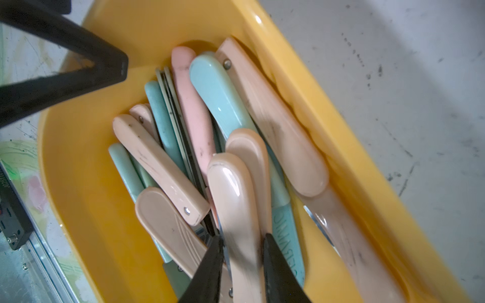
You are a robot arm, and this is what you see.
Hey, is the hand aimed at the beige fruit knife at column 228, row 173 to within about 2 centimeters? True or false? false
